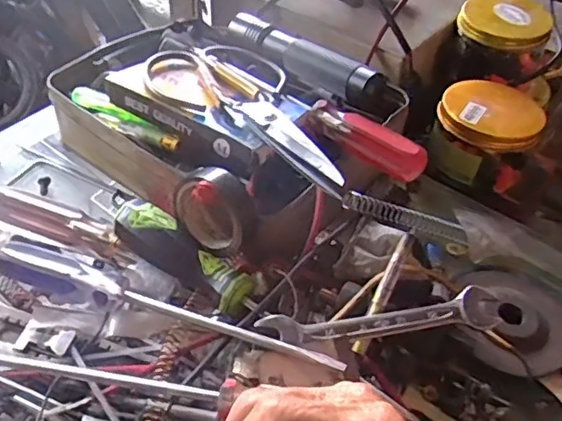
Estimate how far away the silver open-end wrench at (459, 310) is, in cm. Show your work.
Edge pixels: (254, 325), (500, 305)
True size across the view ≈ 14.4 cm
Size in the image = √((500 − 254)² + (325 − 305)²) = 247 px
Focal length ≈ 580 px
Distance = focal length × true size ÷ size in the image = 580 × 14.4 ÷ 247 = 33.8 cm
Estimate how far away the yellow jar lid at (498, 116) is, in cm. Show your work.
Edge pixels: (442, 95), (540, 135)
True size across the view ≈ 8.8 cm
Size in the image = √((540 − 442)² + (135 − 95)²) = 106 px
Distance = focal length × true size ÷ size in the image = 580 × 8.8 ÷ 106 = 48.2 cm
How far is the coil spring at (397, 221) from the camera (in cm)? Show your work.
Edge pixels: (342, 200), (467, 240)
True size across the view ≈ 9.4 cm
Size in the image = √((467 − 342)² + (240 − 200)²) = 131 px
Distance = focal length × true size ÷ size in the image = 580 × 9.4 ÷ 131 = 41.6 cm
